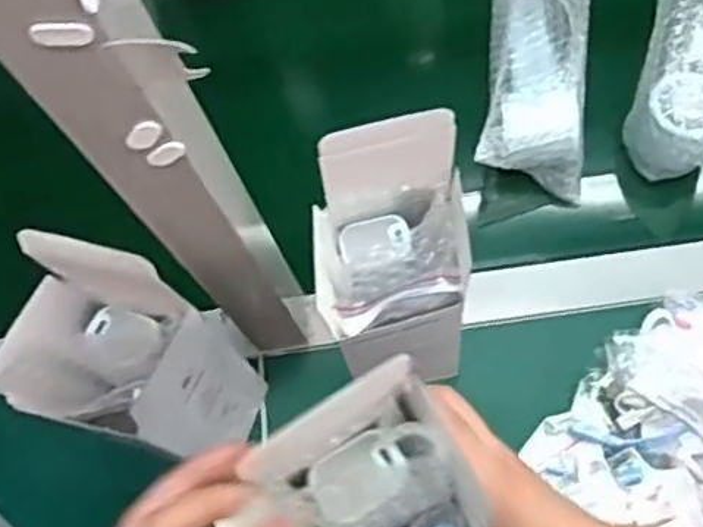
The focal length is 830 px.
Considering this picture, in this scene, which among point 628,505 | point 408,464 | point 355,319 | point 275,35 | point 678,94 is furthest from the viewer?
point 275,35

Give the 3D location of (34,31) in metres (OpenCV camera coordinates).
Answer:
(-0.097, -0.072, 0.267)

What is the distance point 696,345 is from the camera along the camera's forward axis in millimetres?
559

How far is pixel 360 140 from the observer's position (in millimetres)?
404

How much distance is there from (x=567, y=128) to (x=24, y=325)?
378 millimetres

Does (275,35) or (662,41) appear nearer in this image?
(662,41)

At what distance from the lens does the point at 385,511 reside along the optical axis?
343 millimetres

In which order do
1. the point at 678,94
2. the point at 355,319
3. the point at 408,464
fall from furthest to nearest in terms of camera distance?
the point at 678,94, the point at 355,319, the point at 408,464

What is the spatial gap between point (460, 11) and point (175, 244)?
548mm

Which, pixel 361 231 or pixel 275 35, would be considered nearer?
pixel 361 231

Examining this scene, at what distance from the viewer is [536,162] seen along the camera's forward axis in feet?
2.005

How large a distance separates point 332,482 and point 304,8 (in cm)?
61.2

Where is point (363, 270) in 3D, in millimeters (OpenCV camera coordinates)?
(7, 4, 445)

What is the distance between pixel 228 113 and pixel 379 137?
0.567 metres

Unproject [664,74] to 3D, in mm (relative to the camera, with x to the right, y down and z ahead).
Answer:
(232, -141, 592)

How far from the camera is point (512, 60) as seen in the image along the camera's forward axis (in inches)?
24.94

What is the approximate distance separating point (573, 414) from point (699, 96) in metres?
0.250

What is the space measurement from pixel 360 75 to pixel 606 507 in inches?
22.01

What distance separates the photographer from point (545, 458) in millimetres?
572

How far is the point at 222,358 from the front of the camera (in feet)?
1.716

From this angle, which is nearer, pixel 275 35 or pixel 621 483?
pixel 621 483

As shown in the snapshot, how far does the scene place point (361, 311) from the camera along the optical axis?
0.459 metres

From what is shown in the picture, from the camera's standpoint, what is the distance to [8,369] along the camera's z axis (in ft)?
1.488
